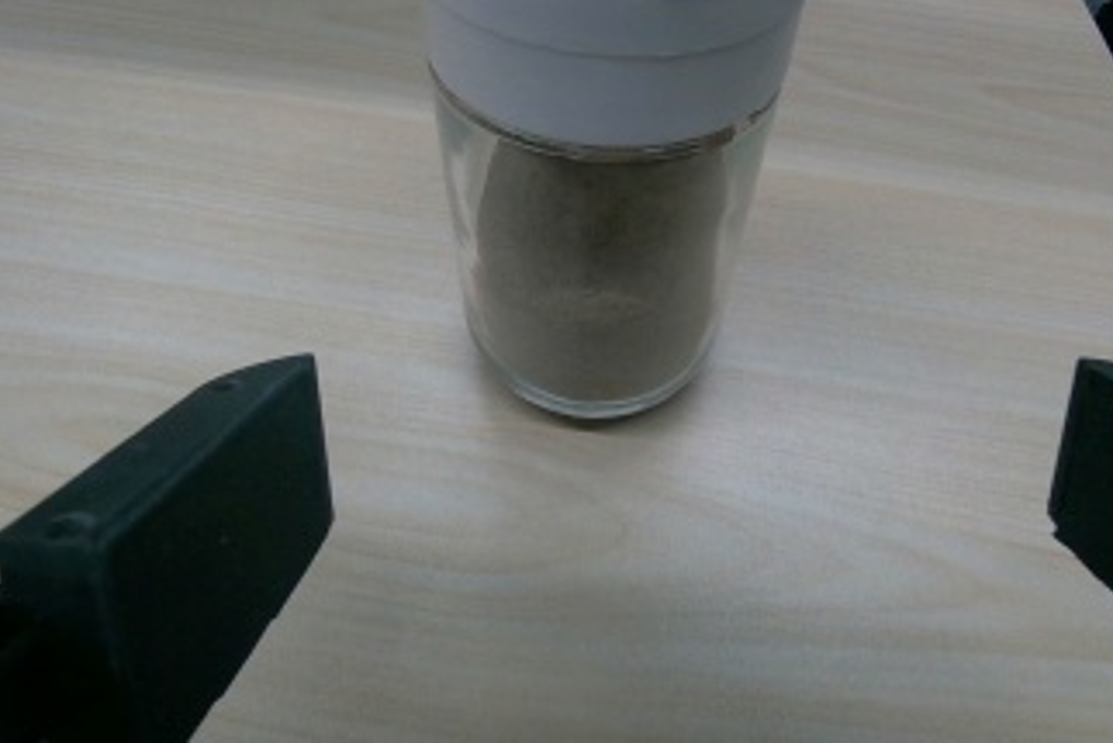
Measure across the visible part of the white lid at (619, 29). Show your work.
Real size ≈ 5.1 cm
Endpoints: (430, 29), (793, 29)
Size in pixels = 793 - 430 = 363 px
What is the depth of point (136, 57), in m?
0.252
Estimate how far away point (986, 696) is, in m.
0.139
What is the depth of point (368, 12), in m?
0.280
